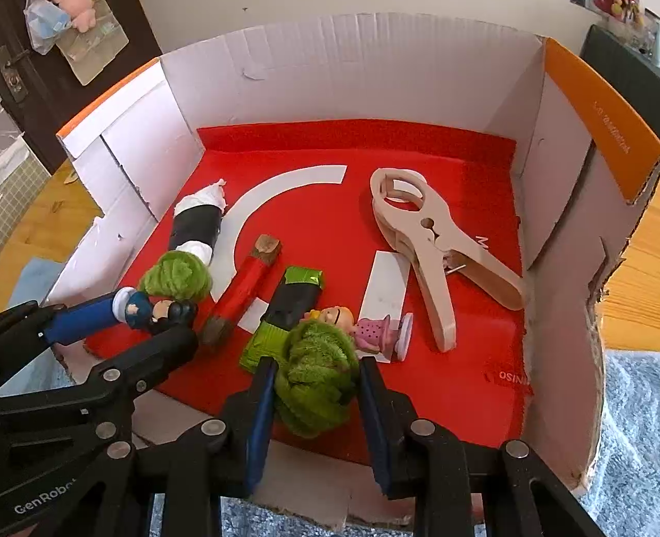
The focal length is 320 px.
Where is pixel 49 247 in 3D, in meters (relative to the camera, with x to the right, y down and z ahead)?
(-0.327, -0.031, 0.265)

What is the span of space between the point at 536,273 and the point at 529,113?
0.337 feet

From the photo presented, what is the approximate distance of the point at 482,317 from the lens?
142mm

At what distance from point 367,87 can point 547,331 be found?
180 mm

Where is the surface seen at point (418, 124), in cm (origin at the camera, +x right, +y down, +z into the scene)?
(6.2, -9.9, 19.8)

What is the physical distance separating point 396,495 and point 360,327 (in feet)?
0.274

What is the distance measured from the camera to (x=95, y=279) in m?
0.176

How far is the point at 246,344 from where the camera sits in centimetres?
15.4

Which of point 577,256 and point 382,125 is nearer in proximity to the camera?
point 577,256

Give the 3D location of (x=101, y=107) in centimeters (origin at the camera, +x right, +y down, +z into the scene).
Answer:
(-14.9, -11.1, 15.1)

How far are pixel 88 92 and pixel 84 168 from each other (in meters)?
1.269

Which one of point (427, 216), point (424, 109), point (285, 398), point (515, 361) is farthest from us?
point (424, 109)

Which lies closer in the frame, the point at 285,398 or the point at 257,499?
the point at 257,499

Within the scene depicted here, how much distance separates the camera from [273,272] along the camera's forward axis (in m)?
0.180

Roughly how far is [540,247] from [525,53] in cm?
11.5

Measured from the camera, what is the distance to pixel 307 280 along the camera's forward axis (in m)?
0.158

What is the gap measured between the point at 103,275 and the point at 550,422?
0.269m

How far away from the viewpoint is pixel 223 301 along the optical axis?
0.511 feet

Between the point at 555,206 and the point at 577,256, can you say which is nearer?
the point at 577,256

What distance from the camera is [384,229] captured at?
177 millimetres

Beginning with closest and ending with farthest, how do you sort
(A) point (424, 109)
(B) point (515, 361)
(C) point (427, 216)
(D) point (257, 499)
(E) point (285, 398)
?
1. (D) point (257, 499)
2. (E) point (285, 398)
3. (B) point (515, 361)
4. (C) point (427, 216)
5. (A) point (424, 109)

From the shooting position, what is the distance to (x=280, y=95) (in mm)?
208

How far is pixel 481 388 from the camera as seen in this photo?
0.121 meters
